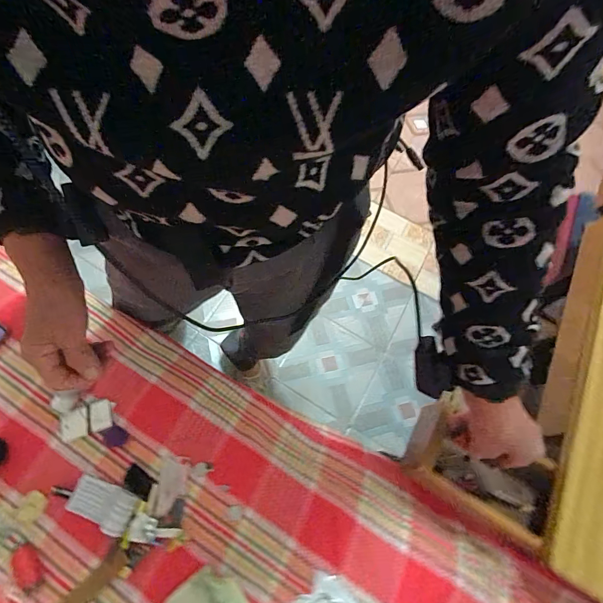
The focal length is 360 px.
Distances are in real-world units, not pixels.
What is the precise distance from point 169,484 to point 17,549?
20.3 cm

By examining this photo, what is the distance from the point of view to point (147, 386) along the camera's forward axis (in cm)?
55.1

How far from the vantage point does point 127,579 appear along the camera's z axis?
435 millimetres

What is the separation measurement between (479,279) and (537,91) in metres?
0.162

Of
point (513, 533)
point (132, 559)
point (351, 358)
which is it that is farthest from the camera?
point (351, 358)

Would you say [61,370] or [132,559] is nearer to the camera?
[61,370]

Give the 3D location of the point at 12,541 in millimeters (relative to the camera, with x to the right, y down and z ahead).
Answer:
(-384, 319, 430)

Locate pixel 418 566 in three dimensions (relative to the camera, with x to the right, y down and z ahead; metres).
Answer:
(0.156, 0.368, 0.518)

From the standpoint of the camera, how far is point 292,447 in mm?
572

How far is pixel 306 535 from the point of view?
49.7 centimetres

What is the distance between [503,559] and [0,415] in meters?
0.751

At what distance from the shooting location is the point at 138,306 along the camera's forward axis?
0.621m

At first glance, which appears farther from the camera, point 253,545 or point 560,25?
point 253,545

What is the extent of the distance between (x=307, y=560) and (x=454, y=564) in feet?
0.682

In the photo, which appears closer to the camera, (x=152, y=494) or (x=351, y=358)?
(x=152, y=494)

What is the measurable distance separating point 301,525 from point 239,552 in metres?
0.092

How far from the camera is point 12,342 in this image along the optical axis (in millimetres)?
536

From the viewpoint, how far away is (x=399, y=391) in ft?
4.348

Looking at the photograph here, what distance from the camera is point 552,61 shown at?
0.208m

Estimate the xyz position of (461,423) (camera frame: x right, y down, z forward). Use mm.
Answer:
(209, 166, 511)

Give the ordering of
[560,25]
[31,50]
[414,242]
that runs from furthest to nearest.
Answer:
[414,242] → [560,25] → [31,50]

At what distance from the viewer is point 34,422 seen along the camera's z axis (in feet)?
1.613

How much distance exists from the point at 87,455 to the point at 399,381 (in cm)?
107.7
